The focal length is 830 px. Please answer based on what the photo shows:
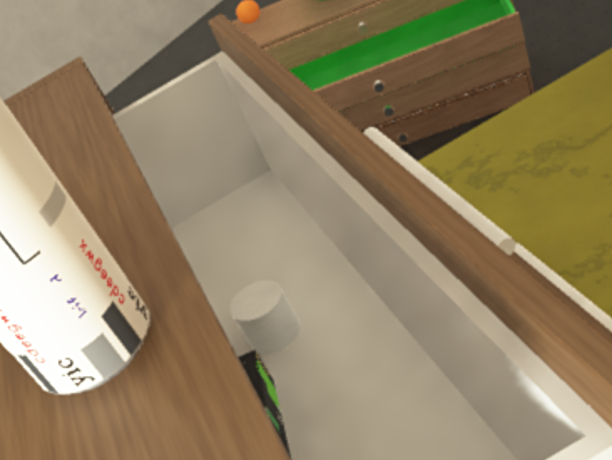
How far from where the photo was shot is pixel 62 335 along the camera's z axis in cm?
29.4

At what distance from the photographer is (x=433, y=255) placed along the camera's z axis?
364 millimetres

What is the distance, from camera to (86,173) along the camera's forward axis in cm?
46.7

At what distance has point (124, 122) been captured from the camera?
2.054 ft

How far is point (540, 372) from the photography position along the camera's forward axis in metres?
0.295
